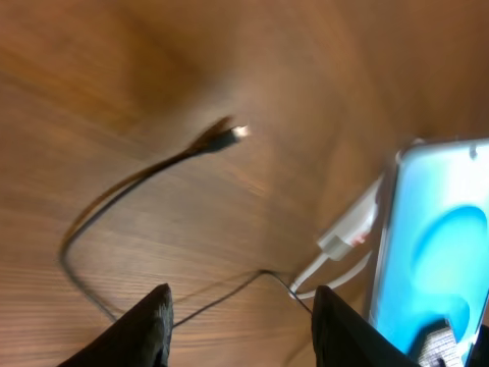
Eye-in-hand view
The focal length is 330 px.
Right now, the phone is 10cm from the gripper tips.
